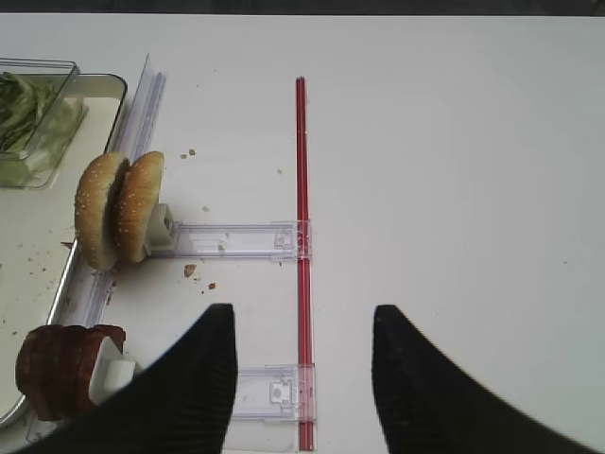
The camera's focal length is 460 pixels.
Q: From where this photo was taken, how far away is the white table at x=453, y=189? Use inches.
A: Somewhere near 17.2 in.
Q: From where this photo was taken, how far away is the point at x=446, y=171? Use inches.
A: That's 17.7 in.
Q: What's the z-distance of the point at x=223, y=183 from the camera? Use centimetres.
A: 43.0 cm, roughly.
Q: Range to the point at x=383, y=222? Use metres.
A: Roughly 0.410 m.
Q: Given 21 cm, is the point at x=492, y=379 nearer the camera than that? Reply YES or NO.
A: NO
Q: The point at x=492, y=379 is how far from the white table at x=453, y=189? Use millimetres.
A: I'd say 176 mm.
